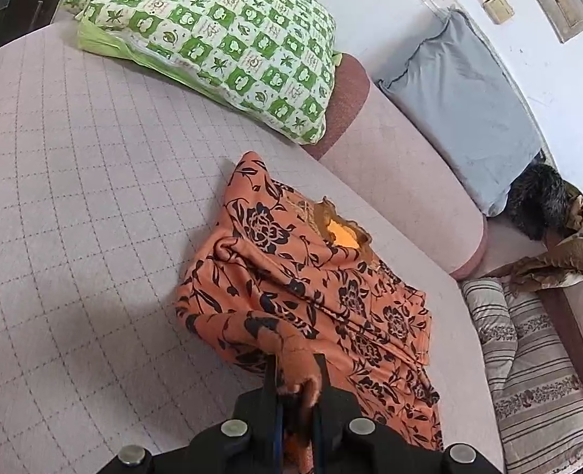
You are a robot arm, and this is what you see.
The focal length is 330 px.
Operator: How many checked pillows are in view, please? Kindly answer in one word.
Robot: One
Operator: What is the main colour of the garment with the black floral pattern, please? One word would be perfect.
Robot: Orange
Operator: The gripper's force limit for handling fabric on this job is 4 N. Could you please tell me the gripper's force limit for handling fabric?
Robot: It is 4 N.
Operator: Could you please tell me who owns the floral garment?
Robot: I'm afraid the photo can't show who owns the garment.
Operator: Which one is closer up, the striped folded cloth at column 538, row 377 or the orange floral garment at column 320, row 297?
Robot: The orange floral garment
